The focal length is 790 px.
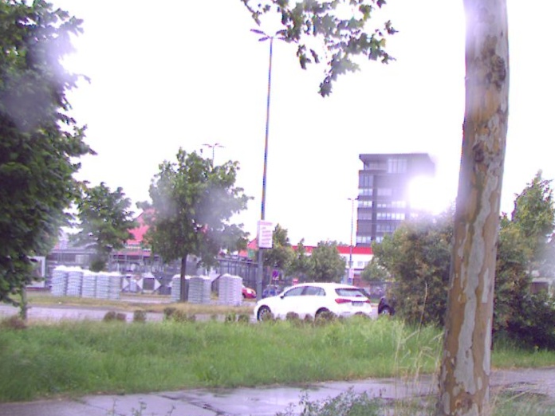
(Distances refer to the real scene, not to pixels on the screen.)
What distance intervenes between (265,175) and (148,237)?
239 inches

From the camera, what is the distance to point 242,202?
121 feet

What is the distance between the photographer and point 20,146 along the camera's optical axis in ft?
29.2

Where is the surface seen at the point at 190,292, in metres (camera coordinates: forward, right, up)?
(38.98, -4.25, -4.02)

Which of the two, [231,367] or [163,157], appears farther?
[163,157]

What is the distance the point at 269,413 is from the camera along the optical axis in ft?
28.6

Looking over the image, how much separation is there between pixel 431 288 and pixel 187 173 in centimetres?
2203

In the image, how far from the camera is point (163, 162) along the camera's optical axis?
3899 cm

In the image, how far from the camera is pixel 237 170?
37.4 metres

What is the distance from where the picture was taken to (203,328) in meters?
16.5

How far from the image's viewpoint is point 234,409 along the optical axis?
8.96 metres

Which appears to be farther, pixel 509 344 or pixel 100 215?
pixel 100 215

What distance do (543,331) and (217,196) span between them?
2176 centimetres

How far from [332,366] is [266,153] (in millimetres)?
25152

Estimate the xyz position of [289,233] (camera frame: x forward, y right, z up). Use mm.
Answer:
(54976, 836, -1707)

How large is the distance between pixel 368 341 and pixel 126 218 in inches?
1784

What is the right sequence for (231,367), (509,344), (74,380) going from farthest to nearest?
(509,344)
(231,367)
(74,380)

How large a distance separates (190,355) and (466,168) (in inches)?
374

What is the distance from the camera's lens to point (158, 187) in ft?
124

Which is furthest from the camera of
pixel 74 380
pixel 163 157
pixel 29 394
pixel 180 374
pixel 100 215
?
pixel 100 215

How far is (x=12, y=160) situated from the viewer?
28.4 feet

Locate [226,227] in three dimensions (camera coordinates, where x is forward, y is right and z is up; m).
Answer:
(38.42, -2.46, -0.94)

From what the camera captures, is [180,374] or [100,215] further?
[100,215]
